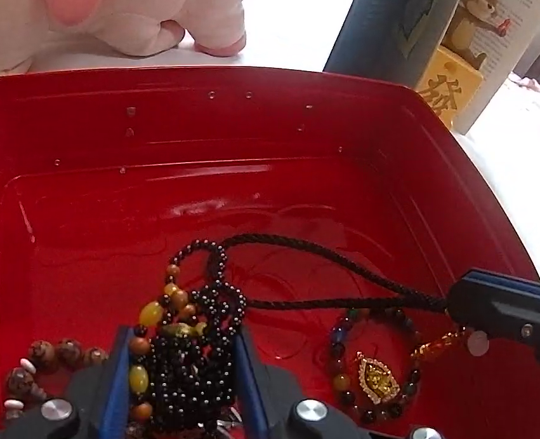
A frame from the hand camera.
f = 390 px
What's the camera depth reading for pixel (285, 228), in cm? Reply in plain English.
The range from the camera to pixel (285, 228) is 21.6 centimeters.
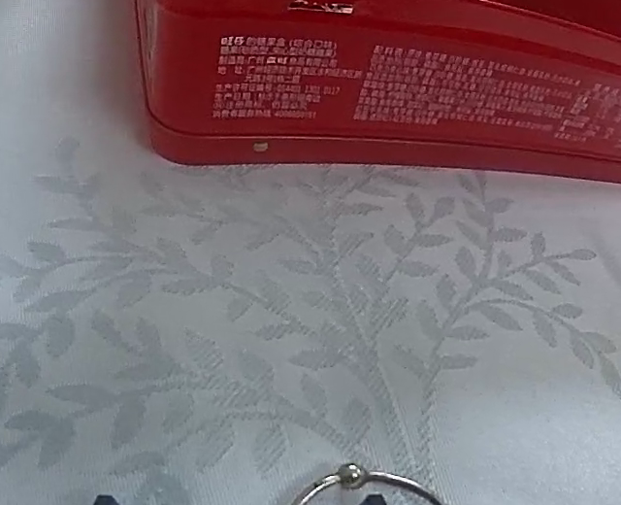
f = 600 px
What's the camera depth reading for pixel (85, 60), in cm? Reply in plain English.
The range from the camera to pixel (85, 60) is 20.9 centimeters.
